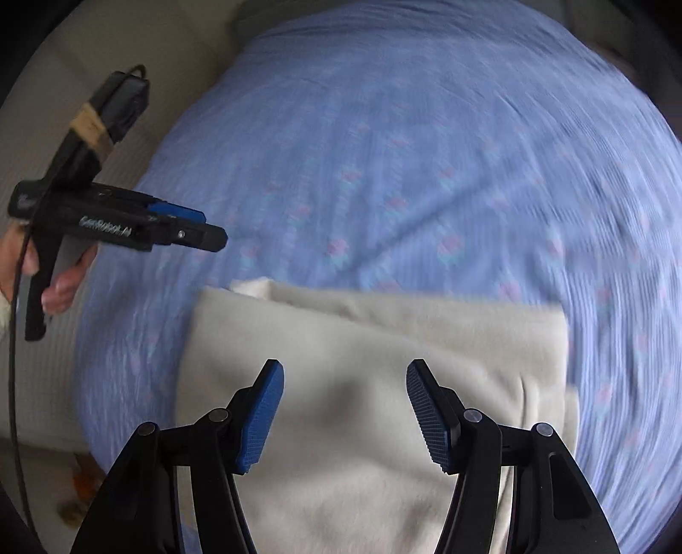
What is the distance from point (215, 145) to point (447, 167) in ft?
1.496

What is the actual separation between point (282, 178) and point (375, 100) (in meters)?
0.188

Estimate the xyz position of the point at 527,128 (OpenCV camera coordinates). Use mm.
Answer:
(231, -207, 220)

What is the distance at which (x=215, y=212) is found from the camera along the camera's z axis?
1.099ft

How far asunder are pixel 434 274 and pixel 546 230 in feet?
0.397

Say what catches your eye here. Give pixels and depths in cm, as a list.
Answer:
- blue striped bedspread (426, 149): 25.1 cm

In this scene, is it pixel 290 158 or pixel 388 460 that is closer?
pixel 388 460

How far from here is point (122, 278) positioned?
1.358 feet

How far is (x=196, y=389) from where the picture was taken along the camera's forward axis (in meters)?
0.188

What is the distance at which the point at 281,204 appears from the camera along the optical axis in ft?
0.947

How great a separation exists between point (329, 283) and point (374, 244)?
53 mm

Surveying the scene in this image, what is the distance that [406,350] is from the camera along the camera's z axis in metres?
0.156

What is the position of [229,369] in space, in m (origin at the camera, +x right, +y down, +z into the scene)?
(-0.086, 0.058, 0.178)

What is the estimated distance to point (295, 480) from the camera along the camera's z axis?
0.149 metres

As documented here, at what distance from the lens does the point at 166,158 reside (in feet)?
1.848

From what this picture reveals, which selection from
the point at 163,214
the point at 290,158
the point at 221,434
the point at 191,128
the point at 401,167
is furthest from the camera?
the point at 191,128

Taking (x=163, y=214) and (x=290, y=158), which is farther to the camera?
(x=290, y=158)

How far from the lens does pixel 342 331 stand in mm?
169
